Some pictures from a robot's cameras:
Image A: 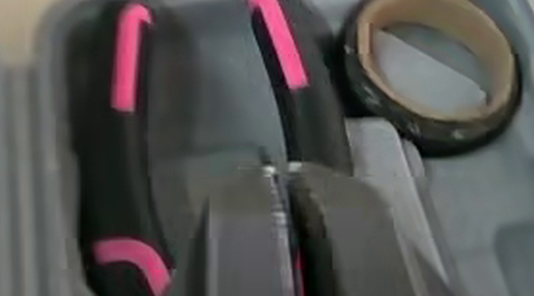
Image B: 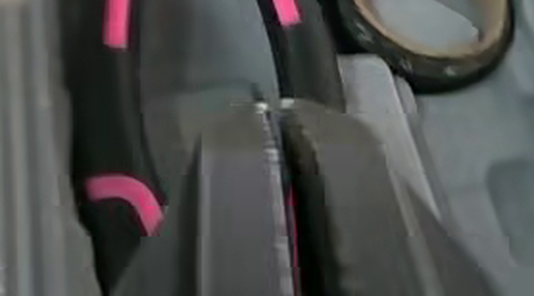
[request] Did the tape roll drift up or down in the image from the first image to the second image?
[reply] up
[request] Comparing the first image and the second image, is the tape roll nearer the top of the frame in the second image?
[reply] yes
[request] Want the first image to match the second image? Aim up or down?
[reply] down
